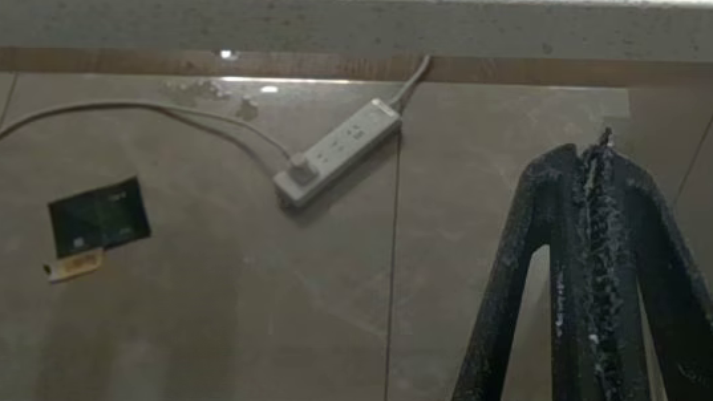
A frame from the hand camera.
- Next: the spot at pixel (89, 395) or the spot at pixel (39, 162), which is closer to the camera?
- the spot at pixel (89, 395)
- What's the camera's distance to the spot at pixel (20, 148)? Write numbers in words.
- one hundred thirty-nine centimetres
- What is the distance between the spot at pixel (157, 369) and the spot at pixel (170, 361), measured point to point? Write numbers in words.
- two centimetres
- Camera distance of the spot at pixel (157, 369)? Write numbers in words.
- one hundred eighteen centimetres
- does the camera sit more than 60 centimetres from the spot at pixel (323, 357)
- yep
